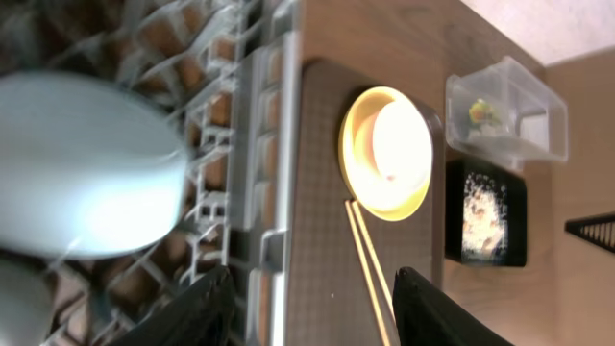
The distance between the lens and the spot at x=104, y=36 is 25.2 cm.
The straight-line distance between the spot at x=311, y=115 and the spot at x=36, y=204 is 28.5 cm.
The distance from the camera to the spot at x=351, y=242 comes out to 40.3 cm.
In this image, the depth of the spot at x=36, y=204 is roughly 14.0 cm.
In camera coordinates, the spot at x=497, y=186 has a depth of 65.5 cm.
Of the spot at x=311, y=115 and the spot at x=409, y=331, the shallower in depth is the spot at x=409, y=331.
